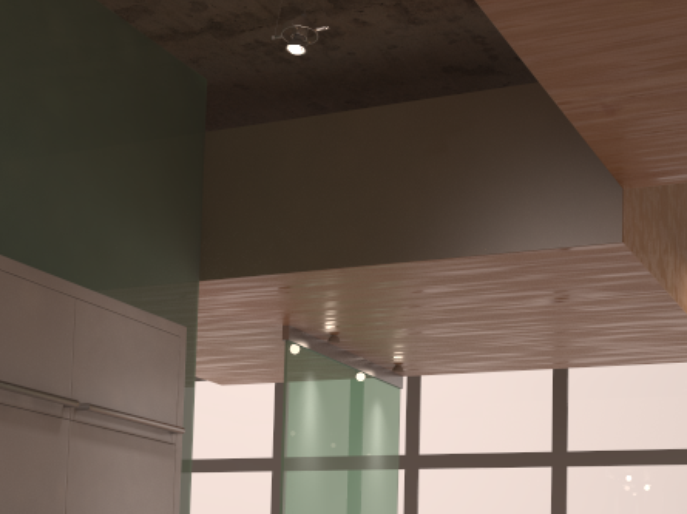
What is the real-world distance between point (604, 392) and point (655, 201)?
13.3ft

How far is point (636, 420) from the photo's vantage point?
8.74 meters

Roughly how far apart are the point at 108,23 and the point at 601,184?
1.72 metres

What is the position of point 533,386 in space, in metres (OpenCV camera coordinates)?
(1.25, 0.86, 9.08)

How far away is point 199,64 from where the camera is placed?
516 centimetres

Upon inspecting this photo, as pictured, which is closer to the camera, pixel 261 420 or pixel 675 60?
pixel 675 60

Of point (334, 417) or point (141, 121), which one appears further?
point (334, 417)

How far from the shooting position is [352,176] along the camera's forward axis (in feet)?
16.2

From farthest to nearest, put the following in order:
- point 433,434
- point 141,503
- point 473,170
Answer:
point 433,434 > point 473,170 > point 141,503

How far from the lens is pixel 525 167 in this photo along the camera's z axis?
469cm

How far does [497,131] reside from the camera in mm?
4760

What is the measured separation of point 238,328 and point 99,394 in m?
2.18

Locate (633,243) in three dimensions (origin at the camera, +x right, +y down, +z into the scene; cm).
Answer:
(95, -4, 463)

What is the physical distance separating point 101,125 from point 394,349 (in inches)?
86.0

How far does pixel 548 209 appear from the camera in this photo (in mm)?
4617

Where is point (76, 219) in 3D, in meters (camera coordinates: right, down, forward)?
(-0.86, -0.12, 4.41)

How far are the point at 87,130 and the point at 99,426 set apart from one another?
1.18m

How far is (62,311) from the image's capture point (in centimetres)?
363

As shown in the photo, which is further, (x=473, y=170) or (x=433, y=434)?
(x=433, y=434)

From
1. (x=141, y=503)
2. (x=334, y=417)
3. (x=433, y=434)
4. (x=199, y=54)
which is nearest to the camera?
(x=141, y=503)

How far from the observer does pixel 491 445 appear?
909 cm

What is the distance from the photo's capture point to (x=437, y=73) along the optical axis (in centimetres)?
522

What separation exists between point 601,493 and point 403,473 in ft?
4.46
